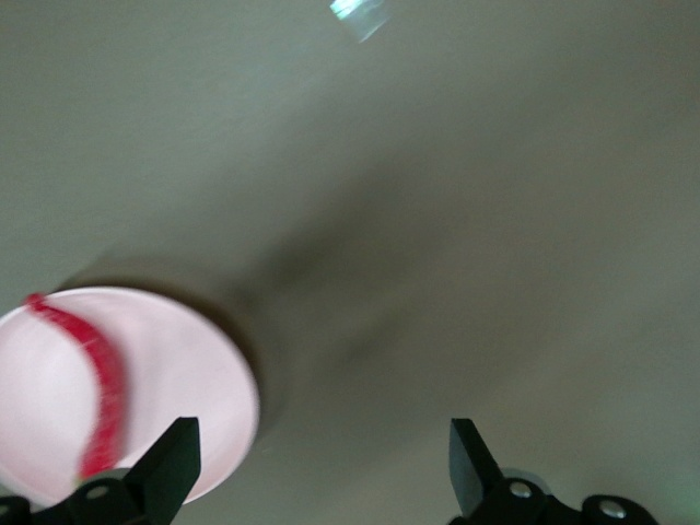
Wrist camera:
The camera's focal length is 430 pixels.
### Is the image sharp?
No, it's rather blurry.

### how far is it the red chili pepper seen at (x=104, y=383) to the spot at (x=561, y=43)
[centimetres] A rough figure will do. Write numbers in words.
forty centimetres

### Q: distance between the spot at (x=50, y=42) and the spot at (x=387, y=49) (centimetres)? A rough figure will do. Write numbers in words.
twenty-one centimetres

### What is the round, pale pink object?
It is a plate.

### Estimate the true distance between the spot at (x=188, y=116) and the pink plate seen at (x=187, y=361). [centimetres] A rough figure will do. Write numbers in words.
eighteen centimetres

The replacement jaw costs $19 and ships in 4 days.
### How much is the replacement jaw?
The replacement jaw costs $19.

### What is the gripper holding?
Nothing; its jaws are open.

